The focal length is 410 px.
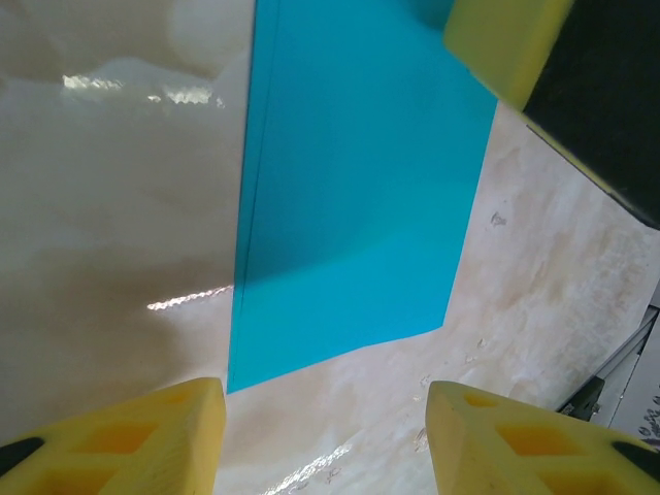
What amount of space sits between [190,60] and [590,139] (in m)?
0.07

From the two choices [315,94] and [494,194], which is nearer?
[315,94]

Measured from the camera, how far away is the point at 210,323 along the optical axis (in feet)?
0.33

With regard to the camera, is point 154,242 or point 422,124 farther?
point 422,124

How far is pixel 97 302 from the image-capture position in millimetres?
82

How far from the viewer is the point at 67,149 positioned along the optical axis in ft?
0.23

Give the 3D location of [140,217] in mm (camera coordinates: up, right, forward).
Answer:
(7, -37, 81)

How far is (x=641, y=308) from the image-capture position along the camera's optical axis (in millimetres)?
489

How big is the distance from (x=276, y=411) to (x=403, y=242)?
0.226 feet

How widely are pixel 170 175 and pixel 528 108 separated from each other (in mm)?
69

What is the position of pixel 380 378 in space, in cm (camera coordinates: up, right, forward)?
(-5.0, 2.2, 16.0)

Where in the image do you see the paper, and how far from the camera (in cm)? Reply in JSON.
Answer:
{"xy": [351, 196], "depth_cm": 11.6}

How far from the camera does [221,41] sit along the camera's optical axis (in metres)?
0.08

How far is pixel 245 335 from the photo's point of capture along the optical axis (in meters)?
0.11

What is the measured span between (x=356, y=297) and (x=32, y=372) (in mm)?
87

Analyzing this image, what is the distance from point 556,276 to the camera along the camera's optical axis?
251mm

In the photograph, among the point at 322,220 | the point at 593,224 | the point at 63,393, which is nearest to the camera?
the point at 63,393

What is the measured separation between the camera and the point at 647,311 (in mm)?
542
